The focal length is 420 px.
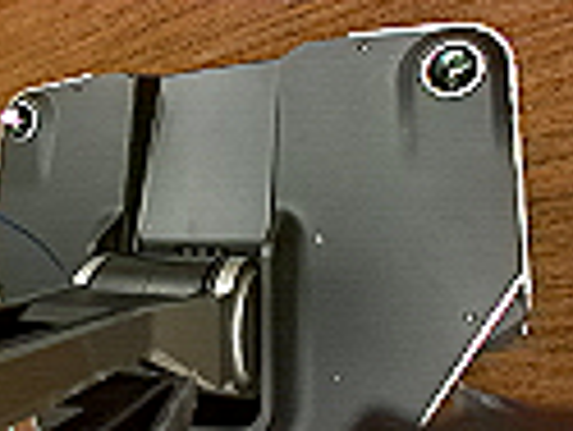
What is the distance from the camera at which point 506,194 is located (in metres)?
0.39

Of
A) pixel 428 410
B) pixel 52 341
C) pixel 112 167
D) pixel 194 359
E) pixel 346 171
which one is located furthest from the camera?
pixel 112 167

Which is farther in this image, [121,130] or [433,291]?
[121,130]

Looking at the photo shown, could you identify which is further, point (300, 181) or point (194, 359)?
point (300, 181)

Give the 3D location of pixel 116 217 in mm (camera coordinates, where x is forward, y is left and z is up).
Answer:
(495, 207, -3)

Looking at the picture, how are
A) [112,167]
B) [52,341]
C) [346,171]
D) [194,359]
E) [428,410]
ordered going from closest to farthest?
[52,341] → [194,359] → [428,410] → [346,171] → [112,167]

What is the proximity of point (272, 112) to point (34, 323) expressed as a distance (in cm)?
34.0

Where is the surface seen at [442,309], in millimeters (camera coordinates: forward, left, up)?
(388, -142, -86)

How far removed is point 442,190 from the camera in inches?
15.91

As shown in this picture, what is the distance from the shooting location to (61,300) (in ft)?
0.96

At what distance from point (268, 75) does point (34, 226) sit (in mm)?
364

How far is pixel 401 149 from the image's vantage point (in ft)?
1.37

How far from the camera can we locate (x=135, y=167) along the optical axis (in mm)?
512

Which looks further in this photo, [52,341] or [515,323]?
[515,323]

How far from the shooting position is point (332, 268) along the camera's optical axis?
1.352 feet

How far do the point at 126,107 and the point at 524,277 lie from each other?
0.48 metres

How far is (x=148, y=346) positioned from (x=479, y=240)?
300mm

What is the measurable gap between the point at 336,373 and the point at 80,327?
0.26 m

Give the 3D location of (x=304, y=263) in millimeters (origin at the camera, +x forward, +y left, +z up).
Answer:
(417, -18, -48)

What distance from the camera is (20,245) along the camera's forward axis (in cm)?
53.4

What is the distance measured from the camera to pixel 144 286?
35.6 centimetres

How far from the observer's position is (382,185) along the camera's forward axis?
1.368 ft

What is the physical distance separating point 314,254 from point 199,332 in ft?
0.49
